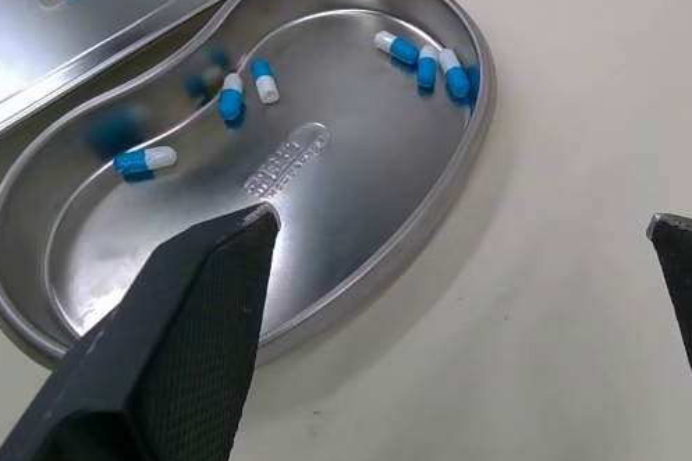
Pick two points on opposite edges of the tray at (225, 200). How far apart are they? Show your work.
Physical span ≈ 17.2 cm
Endpoints: (21, 346), (474, 24)
Span in the image = √((474 - 21)² + (346 - 24)²) = 556 px
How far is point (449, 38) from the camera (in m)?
0.215
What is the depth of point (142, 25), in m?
0.200
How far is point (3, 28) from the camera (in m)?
0.232
